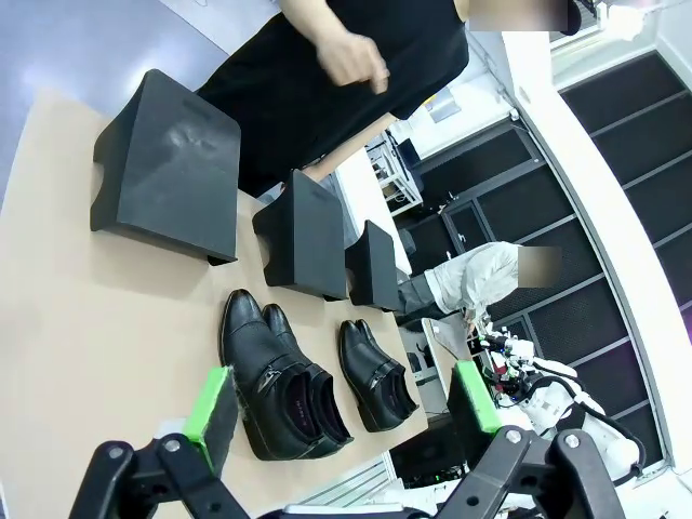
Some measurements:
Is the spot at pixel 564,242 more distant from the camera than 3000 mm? yep
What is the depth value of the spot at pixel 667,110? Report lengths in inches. 129 in
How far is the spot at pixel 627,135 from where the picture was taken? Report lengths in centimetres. 358 cm
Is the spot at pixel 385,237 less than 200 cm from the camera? yep
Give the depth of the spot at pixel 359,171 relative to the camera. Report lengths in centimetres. 195 cm
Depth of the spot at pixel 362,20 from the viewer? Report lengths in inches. 28 in
